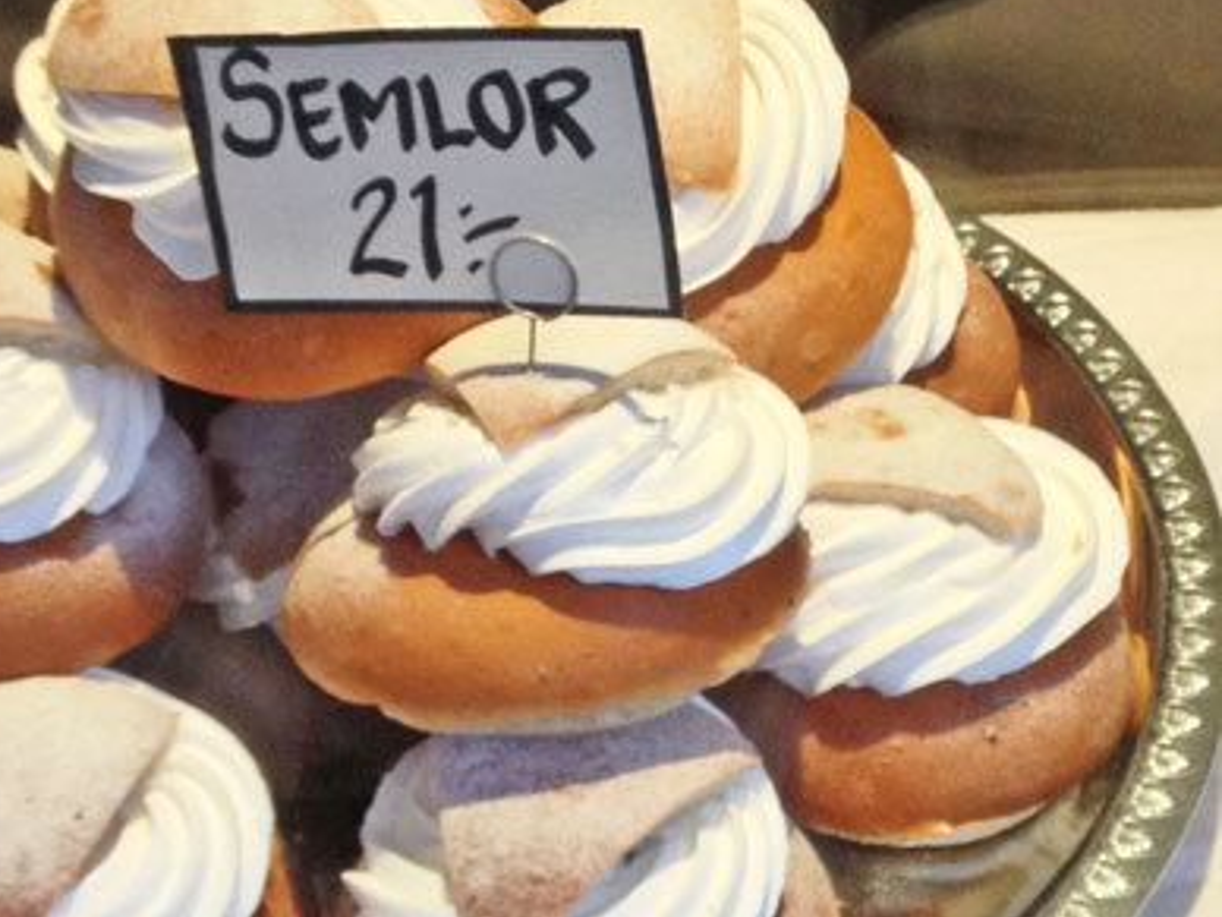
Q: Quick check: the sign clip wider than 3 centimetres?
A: No
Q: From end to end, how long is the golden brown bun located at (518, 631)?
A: 8.5 centimetres
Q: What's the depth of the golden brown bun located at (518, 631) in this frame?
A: 60.2 centimetres
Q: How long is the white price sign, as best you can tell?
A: 7.8 centimetres
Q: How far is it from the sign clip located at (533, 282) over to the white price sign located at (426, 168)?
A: 2.8 centimetres
